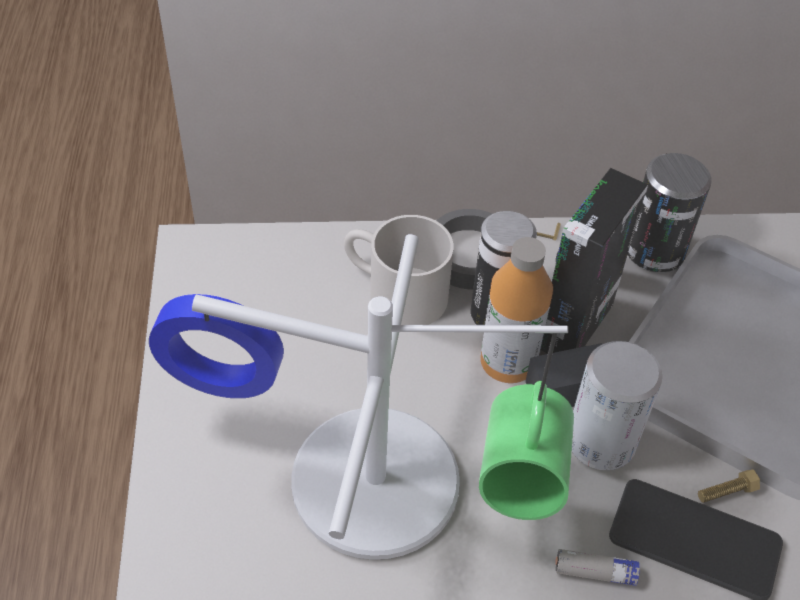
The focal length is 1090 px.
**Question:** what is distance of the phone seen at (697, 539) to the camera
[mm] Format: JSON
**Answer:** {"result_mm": 974}

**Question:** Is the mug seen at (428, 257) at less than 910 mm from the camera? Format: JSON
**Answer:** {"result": false}

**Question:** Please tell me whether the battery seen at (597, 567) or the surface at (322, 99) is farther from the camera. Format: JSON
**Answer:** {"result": "surface at (322, 99)"}

